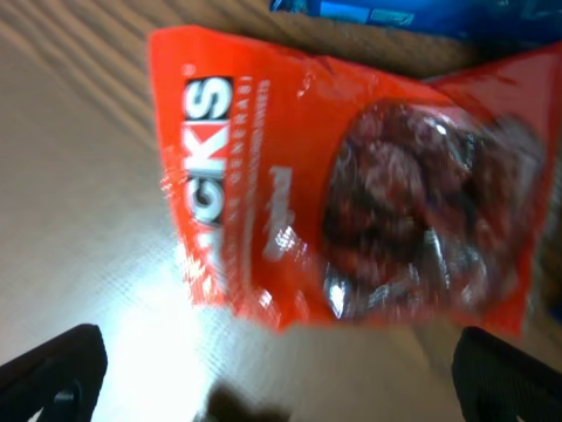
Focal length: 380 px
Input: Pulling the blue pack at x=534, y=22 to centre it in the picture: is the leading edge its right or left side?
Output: left
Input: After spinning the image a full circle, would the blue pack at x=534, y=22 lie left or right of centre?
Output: right
